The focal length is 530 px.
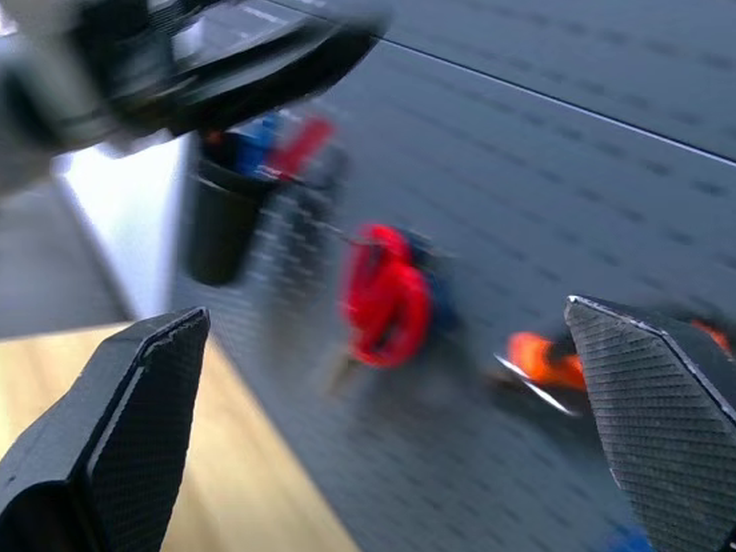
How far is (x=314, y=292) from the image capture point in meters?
0.505

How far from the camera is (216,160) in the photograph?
42.3cm

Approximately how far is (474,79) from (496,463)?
24.5cm

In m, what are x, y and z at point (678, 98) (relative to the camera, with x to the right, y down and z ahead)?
(0.143, -0.082, 0.251)

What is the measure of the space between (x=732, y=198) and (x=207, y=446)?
467 mm

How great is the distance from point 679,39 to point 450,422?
0.856 ft

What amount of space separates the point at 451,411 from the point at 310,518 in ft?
0.614

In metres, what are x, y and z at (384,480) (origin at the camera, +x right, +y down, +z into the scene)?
(0.014, 0.178, 0.454)

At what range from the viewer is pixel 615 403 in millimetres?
92

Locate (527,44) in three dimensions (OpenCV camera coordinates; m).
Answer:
(0.089, -0.131, 0.303)

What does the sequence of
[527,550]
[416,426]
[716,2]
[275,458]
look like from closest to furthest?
1. [716,2]
2. [527,550]
3. [416,426]
4. [275,458]

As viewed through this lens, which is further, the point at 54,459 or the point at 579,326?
the point at 579,326

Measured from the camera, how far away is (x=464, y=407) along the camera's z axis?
0.361m

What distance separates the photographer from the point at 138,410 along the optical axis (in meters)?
0.069

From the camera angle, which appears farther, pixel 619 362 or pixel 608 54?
pixel 608 54

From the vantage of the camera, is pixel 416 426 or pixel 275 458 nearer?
pixel 416 426

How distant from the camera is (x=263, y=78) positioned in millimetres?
195

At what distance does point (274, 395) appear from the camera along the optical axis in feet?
1.967

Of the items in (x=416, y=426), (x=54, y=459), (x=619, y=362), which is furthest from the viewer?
(x=416, y=426)

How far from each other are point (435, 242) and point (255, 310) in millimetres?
310

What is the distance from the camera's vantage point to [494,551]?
1.172 ft

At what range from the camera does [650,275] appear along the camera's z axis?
266 mm

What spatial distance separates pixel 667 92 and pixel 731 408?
233 millimetres
